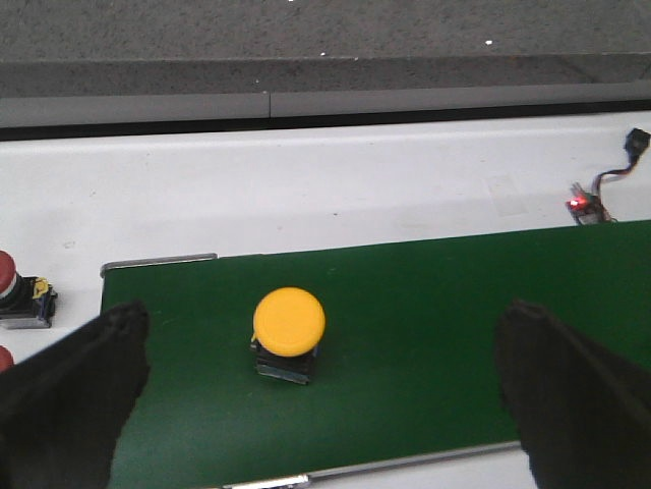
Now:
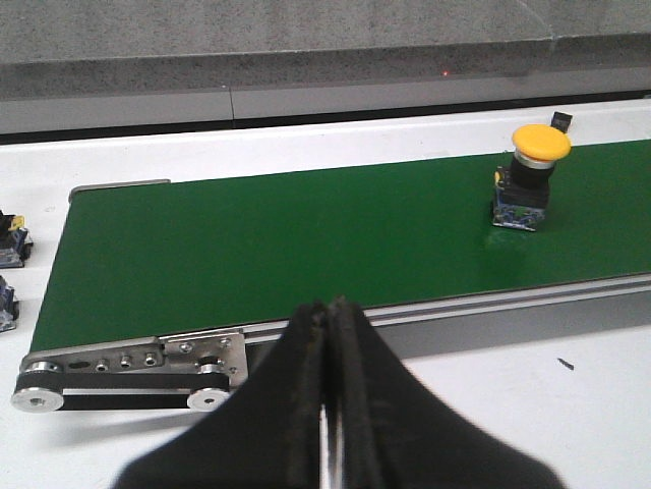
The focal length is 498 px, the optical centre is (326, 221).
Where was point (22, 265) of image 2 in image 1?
[49, 325]
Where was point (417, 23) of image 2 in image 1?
[499, 15]
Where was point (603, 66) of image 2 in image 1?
out of view
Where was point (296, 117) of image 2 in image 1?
[342, 117]
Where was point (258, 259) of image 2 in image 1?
[325, 381]
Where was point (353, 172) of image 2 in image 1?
[424, 250]
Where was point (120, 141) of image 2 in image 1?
[140, 142]
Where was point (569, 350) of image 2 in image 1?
hidden
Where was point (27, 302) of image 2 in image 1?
hidden
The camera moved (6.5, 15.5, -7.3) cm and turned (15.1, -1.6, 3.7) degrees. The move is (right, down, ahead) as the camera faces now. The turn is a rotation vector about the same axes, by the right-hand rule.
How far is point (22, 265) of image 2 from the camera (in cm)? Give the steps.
Match in image 1: (49, 325)
Lens distortion: small
With the camera's turn undone = (49, 325) rotated by (-15.1, 1.6, -3.7) degrees = (52, 490)
Disparity in y = 490 - 265 = 225 px
Pixels from centre = 490 - 221 = 269 px
Depth = (focal length * move down - pixels from centre * move ahead) / disparity = (498 * 15.5 - 269 * (-7.3)) / 225 = (7719 - (-1963.7)) / 225 = 9682.7 / 225 = 43.0 cm
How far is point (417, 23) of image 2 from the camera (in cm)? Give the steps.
Match in image 1: (499, 15)
Lens distortion: small
With the camera's turn undone = (499, 15) rotated by (-15.1, 1.6, -3.7) degrees = (493, 145)
Disparity in y = 145 - 23 = 122 px
Pixels from centre = 145 - 221 = -76 px
Depth = (focal length * move down - pixels from centre * move ahead) / disparity = (498 * 15.5 - (-76) * (-7.3)) / 122 = (7719 - 554.8) / 122 = 7164.2 / 122 = 58.7 cm
